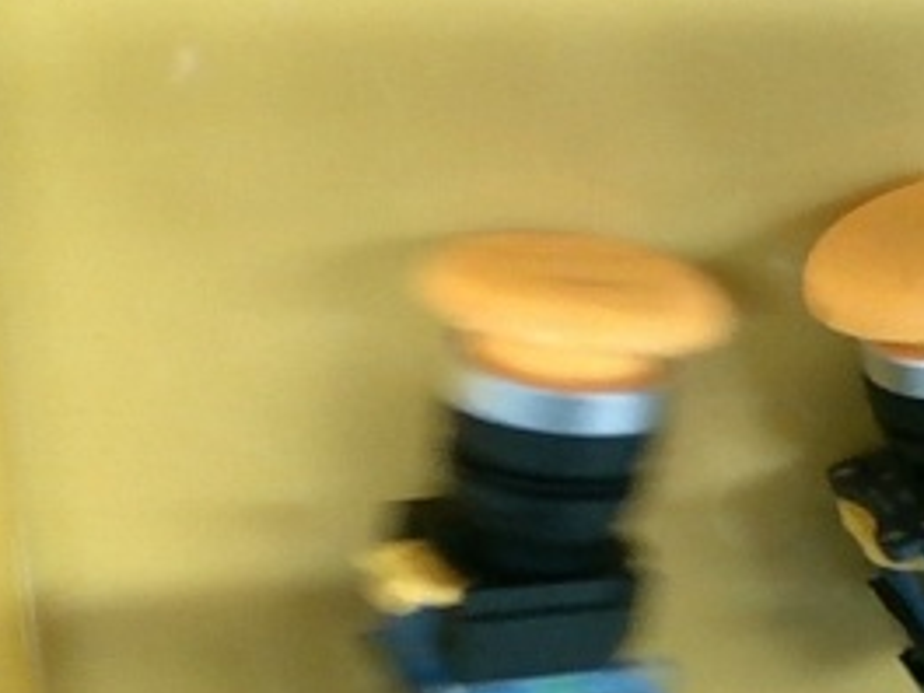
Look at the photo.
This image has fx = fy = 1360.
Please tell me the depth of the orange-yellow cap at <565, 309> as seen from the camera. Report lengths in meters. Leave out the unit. 0.186
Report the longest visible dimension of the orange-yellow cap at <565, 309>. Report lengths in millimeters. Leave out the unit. 43
